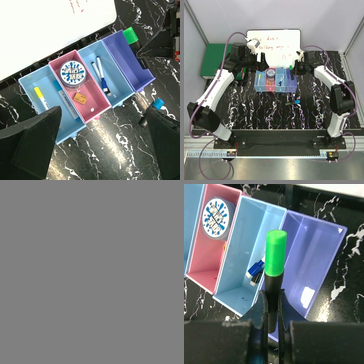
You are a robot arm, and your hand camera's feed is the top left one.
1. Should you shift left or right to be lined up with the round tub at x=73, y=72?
left
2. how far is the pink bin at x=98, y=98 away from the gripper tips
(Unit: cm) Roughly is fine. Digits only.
26
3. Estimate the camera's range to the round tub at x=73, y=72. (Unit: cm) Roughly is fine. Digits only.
35
